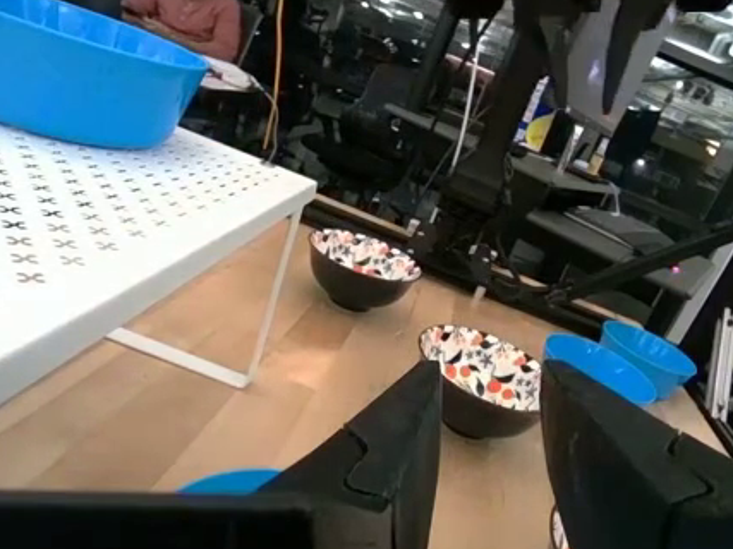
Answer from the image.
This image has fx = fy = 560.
[request] how far away is point column 318, row 119 from the camera in this shot
Roughly is fine. Don't use digits.
[reply] Three hundred seventeen centimetres.
[request] From this vantage point, how far off is the person at column 191, row 7? Roughly is fine. Don't use digits.
[reply] Two hundred forty-one centimetres.
[request] Length of the straight line joining the person at column 191, row 7 and point column 60, row 287? Roughly is fine. Don't use digits.
[reply] Two hundred fifty-nine centimetres.
[request] Please identify which of point column 687, row 91 and point column 665, row 364 is nearest the camera.
[reply] Point column 665, row 364.
[request] distance from camera to point column 60, row 287? Roughly is fine. Don't use digits.
[reply] Sixteen centimetres.
[request] Looking at this photo, is point column 455, row 189 or point column 0, row 229 farther from where the picture was taken?
[reply] Point column 455, row 189.
[request] Is point column 217, row 371 more distant from the camera than 25 centimetres? Return a boolean.
[reply] True
